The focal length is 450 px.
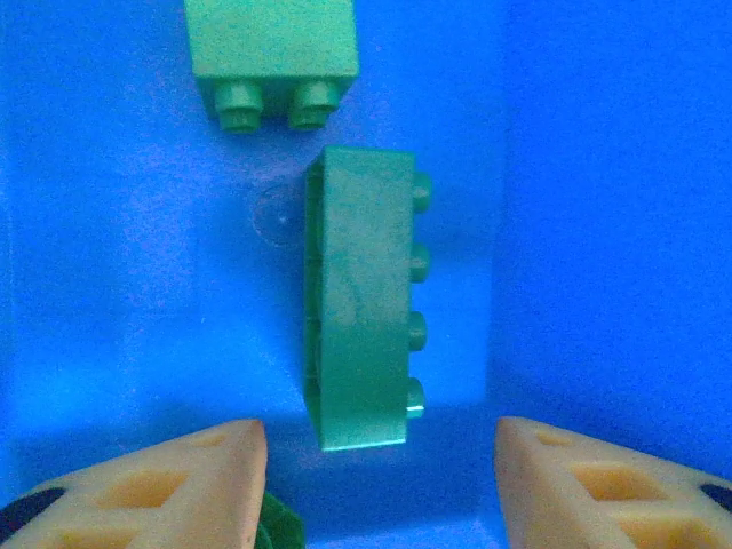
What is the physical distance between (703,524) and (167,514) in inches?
2.68

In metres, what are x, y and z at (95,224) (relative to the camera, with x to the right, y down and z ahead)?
(-0.057, -0.010, 0.093)

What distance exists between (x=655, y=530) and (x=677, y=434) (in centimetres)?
2.1

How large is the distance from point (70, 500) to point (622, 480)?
0.08 metres

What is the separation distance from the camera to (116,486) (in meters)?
0.07

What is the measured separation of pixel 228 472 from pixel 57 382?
4.8cm

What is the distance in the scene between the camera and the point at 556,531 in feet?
0.21

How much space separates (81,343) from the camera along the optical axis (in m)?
0.09

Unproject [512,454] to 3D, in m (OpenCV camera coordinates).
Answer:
(0.026, 0.033, 0.081)

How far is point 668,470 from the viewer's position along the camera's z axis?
6.6 centimetres

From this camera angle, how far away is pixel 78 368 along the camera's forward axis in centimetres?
9.4

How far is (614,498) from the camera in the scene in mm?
71

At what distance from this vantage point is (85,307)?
9.3 centimetres

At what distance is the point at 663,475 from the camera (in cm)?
6.5

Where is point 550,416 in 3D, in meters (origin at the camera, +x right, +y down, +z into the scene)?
(0.039, 0.031, 0.098)

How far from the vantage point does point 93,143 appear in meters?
0.09
